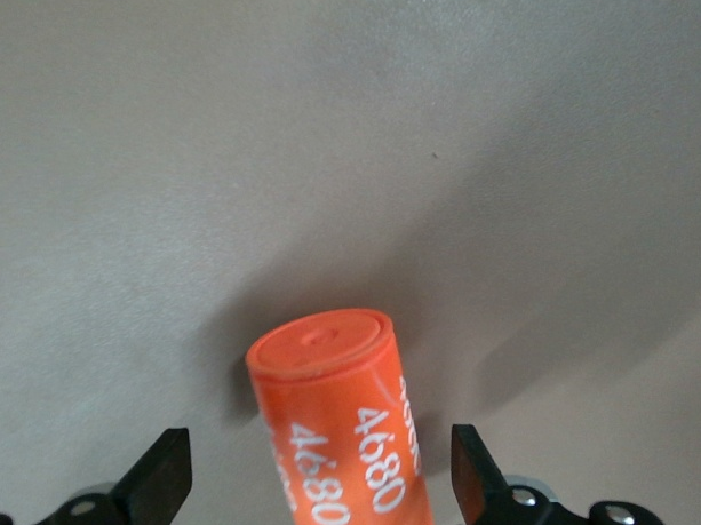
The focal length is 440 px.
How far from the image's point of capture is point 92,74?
14.0 cm

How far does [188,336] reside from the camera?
6.26 inches

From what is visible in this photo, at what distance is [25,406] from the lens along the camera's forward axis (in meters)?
0.164

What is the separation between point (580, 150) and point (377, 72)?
0.071 meters

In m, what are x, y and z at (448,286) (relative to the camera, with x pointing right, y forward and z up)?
(0.035, 0.156, -0.009)

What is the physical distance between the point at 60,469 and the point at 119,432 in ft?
0.097

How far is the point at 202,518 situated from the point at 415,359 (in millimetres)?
109

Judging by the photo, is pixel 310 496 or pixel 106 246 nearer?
pixel 310 496

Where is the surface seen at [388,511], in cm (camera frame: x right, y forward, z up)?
(1.1, 12.6, -7.2)

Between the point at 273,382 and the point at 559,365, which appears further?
the point at 559,365

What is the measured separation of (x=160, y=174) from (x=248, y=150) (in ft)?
0.100

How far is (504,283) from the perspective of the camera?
0.156 metres

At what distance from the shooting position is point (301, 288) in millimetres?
156

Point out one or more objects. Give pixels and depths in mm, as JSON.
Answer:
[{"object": "orange cylinder", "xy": [342, 437], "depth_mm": 119}]

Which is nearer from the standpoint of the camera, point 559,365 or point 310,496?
point 310,496

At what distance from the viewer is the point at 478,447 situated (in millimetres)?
132

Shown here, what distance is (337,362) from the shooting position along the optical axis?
119 millimetres

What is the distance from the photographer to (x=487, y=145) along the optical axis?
146 mm
